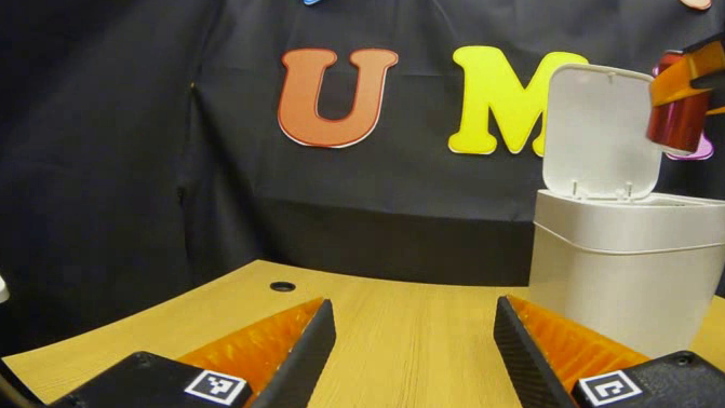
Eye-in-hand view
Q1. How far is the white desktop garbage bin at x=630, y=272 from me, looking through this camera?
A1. ~20.5 cm

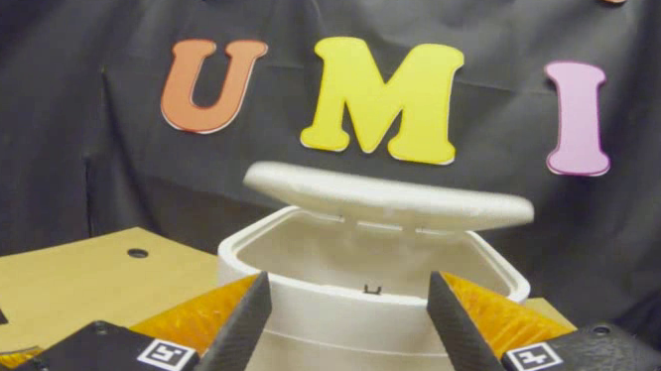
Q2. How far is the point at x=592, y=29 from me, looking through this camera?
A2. ~48.8 cm

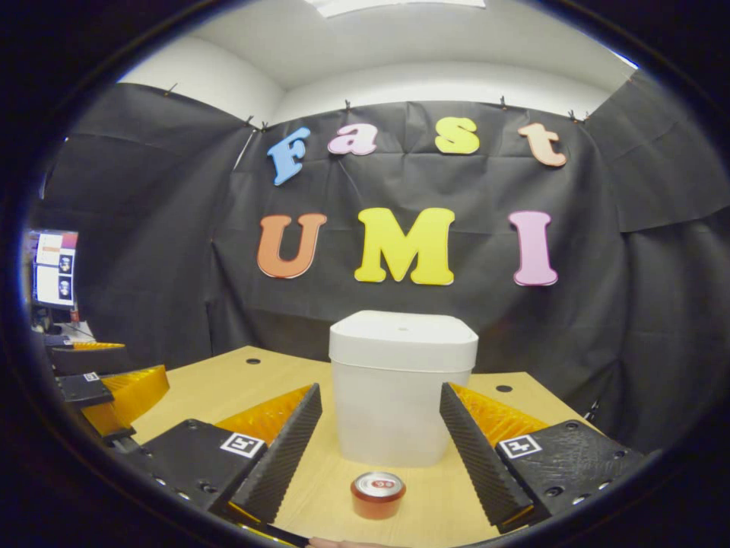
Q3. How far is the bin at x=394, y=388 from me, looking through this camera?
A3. ~28.4 cm

